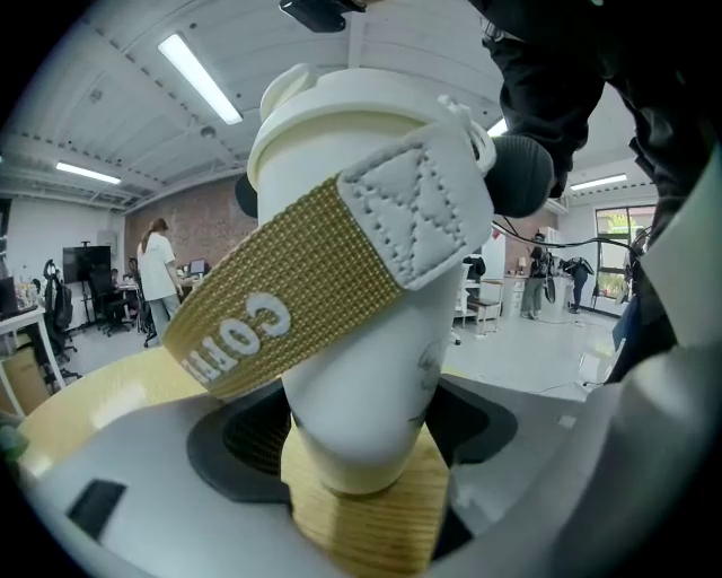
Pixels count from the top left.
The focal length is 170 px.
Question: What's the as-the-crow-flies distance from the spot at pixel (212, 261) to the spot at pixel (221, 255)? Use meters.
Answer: 0.222 meters.

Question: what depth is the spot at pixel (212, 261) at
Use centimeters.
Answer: 244.3 centimeters.

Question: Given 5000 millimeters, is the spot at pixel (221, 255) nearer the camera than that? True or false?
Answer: True.

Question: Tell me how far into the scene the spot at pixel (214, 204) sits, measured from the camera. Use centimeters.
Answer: 230.0 centimeters.

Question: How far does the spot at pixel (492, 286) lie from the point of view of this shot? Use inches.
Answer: 83.6 inches.

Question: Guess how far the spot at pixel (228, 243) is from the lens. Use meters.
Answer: 2.443 meters.

